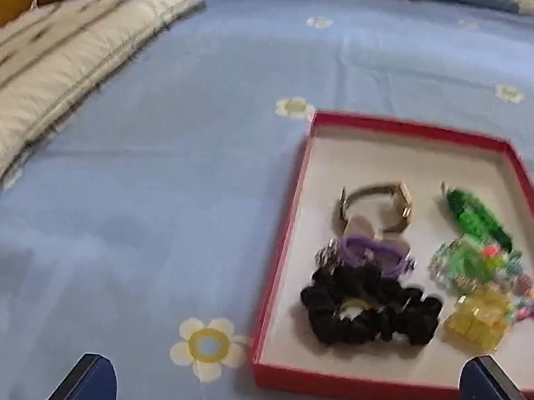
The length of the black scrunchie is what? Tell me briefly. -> About 0.088 meters.
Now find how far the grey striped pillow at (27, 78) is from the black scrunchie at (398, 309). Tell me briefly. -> Roughly 0.497 meters in a straight line.
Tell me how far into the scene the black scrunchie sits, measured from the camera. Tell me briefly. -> 0.256 meters or so.
